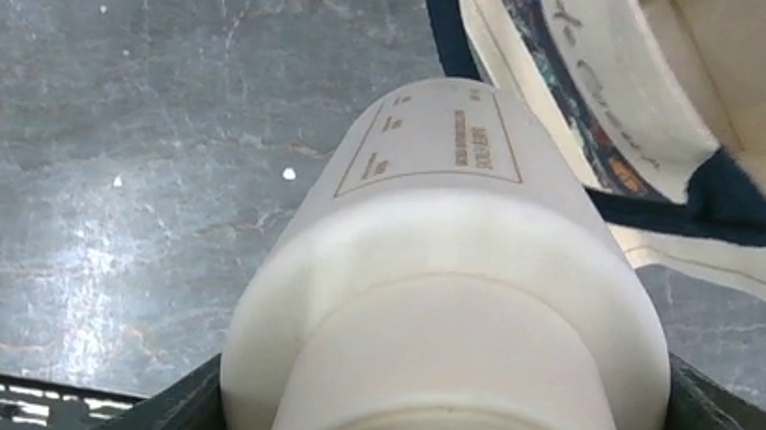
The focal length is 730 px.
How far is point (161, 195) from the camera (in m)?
0.425
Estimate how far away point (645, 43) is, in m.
0.204
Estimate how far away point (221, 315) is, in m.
0.439
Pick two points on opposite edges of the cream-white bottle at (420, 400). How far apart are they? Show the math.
Real span ≈ 7.1 cm
Edges: (227, 414), (668, 383)
Span in pixels = √((668 − 227)² + (414 − 383)²) = 442 px
